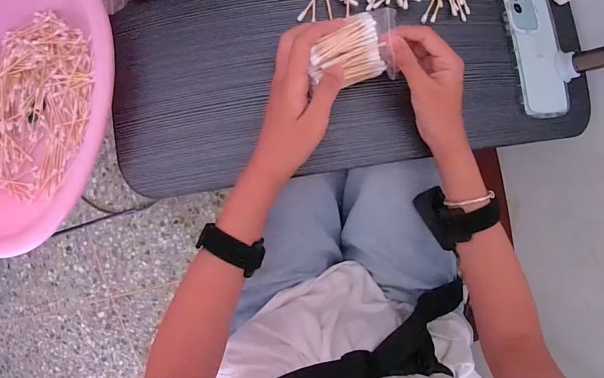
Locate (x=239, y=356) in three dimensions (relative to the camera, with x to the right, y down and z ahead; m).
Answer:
(-0.071, 0.187, 0.390)

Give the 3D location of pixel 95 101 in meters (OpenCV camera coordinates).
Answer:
(-0.193, -0.080, 0.306)

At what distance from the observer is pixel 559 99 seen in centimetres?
37.4

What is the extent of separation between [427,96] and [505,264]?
0.172 meters

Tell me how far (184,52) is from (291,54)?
12.5 cm

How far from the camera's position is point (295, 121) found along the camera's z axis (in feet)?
1.006

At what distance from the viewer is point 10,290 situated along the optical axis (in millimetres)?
827

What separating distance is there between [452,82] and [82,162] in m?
0.350

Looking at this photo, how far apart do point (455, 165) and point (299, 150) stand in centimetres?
15.0

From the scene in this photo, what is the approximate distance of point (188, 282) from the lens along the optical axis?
0.318 meters

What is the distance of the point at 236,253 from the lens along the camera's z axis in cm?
32.4

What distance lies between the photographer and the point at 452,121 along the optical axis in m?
0.326

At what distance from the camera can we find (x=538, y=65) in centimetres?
36.9

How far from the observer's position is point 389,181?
0.417 metres

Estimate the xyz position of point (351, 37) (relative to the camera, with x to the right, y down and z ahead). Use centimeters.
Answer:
(4.1, -13.0, 30.4)

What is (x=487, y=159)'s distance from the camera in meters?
0.766

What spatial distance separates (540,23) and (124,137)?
1.648 feet
